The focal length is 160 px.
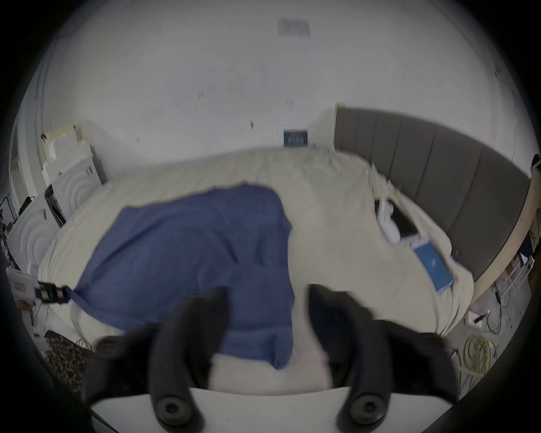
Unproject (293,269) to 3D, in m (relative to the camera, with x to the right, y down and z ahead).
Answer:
(0.044, 0.100, 0.294)

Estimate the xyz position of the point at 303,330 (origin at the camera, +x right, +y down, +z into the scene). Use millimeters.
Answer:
(50, 175, 204)

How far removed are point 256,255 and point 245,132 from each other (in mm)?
992

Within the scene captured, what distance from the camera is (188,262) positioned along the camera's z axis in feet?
1.012

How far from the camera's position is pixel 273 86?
84.1 cm

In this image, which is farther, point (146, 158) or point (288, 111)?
point (146, 158)

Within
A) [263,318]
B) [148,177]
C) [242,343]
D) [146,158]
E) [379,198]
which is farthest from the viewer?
[146,158]

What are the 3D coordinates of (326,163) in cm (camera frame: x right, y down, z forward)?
(25.6, -24.5, 68.7)

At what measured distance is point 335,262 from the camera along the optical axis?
0.295 metres

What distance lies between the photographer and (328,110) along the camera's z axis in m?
0.947

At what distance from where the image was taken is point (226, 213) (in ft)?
1.399

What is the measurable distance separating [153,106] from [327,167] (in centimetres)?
130.6

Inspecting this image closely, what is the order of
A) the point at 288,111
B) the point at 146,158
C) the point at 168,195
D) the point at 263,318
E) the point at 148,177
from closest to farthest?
the point at 263,318, the point at 168,195, the point at 148,177, the point at 288,111, the point at 146,158

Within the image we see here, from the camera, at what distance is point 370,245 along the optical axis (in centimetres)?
31.2

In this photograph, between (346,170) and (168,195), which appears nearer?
(168,195)

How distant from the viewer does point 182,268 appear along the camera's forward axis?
0.295m

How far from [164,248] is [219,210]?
184 mm

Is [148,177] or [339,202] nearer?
[339,202]

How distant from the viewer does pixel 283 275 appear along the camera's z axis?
0.282 meters

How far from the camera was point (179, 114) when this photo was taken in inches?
34.80

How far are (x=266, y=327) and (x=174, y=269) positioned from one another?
22.7 centimetres

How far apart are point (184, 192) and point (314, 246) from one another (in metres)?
0.513

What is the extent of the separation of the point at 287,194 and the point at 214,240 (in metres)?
0.261
